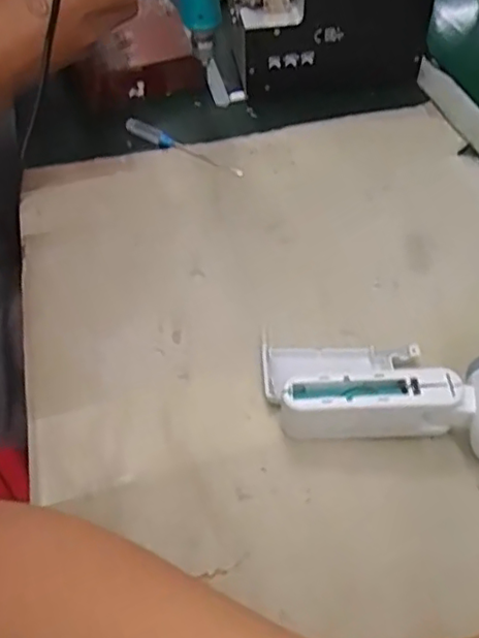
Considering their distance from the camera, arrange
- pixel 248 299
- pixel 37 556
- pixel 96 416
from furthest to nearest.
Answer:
pixel 248 299
pixel 96 416
pixel 37 556

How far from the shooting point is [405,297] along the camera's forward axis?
46.3 centimetres

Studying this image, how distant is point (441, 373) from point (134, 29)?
47.4cm

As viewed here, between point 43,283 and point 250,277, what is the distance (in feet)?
0.504

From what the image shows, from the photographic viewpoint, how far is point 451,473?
39.3 cm

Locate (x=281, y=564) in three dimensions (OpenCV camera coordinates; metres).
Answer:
(0.023, 0.128, 0.361)

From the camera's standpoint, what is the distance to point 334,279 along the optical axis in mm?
478

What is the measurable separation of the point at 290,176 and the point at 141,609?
0.373 metres

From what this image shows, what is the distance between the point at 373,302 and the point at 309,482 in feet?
0.467

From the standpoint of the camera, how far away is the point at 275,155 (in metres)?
0.572

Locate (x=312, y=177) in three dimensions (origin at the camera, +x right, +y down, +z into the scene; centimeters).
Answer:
(6.5, -12.6, 55.2)

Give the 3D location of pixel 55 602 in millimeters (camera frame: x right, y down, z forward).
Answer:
(-78, 118, 291)

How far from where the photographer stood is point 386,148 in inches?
22.43

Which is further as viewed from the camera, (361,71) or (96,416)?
(361,71)

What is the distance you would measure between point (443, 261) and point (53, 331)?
0.949ft

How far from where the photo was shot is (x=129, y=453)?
39.7 centimetres

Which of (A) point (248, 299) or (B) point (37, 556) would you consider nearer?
(B) point (37, 556)

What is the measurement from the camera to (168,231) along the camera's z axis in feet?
1.648

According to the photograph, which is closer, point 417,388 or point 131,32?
point 417,388

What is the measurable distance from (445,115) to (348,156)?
4.59 inches

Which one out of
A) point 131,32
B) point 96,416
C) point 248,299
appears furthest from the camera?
point 131,32

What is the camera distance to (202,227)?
0.506 meters

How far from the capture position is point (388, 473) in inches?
15.40
